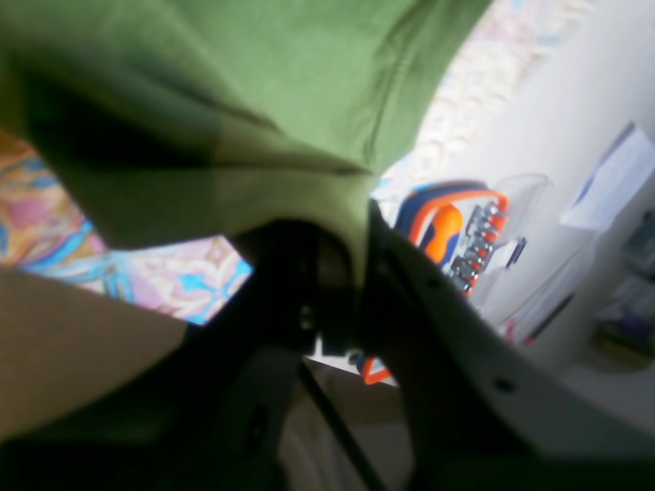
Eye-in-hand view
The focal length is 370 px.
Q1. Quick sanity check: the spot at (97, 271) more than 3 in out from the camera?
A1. Yep

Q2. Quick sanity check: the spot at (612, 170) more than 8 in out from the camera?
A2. Yep

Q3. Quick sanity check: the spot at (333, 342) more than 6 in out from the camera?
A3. Nope

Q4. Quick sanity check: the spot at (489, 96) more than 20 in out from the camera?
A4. Nope

